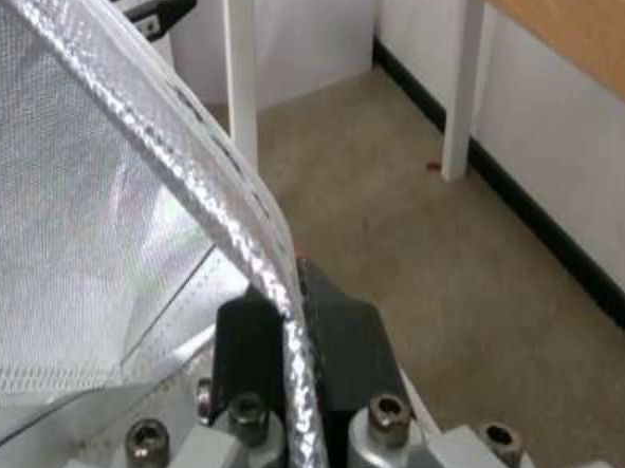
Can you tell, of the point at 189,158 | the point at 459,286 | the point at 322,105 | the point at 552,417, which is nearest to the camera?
the point at 189,158

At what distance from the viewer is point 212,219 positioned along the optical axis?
109 millimetres

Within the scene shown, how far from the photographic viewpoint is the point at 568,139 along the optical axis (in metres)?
1.075

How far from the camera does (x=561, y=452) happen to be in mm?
902

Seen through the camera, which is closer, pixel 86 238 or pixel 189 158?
pixel 189 158

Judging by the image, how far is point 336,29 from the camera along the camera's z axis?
1.552m

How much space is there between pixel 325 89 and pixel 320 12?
6.75 inches

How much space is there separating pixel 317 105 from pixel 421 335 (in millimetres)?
684

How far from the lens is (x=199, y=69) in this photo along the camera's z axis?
4.966ft

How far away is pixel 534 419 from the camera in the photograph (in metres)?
0.937

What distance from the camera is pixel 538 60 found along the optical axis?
109.3 centimetres

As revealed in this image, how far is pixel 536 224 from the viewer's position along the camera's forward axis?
1.196m

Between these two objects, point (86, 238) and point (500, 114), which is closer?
point (86, 238)

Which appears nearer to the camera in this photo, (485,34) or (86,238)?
(86,238)

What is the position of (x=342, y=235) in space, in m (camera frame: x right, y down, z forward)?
(0.066, 0.003, 1.224)

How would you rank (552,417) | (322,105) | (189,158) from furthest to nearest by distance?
1. (322,105)
2. (552,417)
3. (189,158)

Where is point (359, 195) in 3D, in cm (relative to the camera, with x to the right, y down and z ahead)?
(11.1, -6.9, 130.1)

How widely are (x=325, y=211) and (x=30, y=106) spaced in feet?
3.585

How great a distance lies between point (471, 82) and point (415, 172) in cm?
21.7

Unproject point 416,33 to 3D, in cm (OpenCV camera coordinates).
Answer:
(27.8, -41.2, 146.9)

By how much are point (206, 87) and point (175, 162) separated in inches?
58.54

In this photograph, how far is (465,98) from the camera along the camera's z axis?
122.3 centimetres

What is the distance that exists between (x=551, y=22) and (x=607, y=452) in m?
0.893
